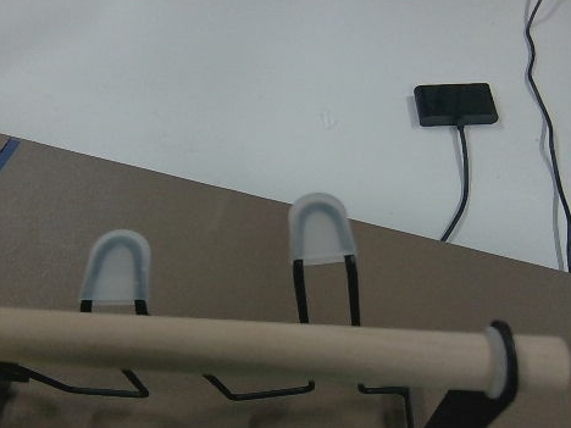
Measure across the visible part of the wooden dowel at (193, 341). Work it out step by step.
Real size ≈ 1.3 cm
Endpoints: (192, 372), (195, 319)
Size in pixels = √((195 - 192)² + (372 - 319)²) = 53 px
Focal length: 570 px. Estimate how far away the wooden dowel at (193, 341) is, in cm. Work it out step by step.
Depth = focal length × real size / size in pixels = 570 × 1.3 / 53 = 14.0 cm
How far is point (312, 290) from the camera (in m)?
0.342
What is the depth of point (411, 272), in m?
0.345
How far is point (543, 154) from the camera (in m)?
0.523
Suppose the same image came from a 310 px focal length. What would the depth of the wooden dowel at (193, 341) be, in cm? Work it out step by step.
Depth = focal length × real size / size in pixels = 310 × 1.3 / 53 = 7.6 cm
